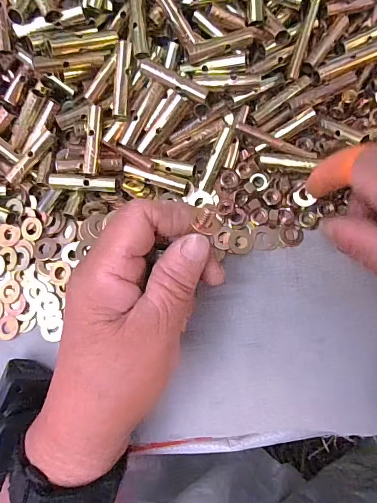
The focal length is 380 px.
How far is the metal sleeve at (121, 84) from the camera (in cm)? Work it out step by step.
Edge pixels: (124, 40), (119, 118)
Actual size: about 4.8 cm
Apparent size = sqrt((124 - 119)^2 + (118 - 40)^2) = 78 px
Depth = focal length * actual size / apparent size = 380 * 4.8 / 78 = 23.4 cm
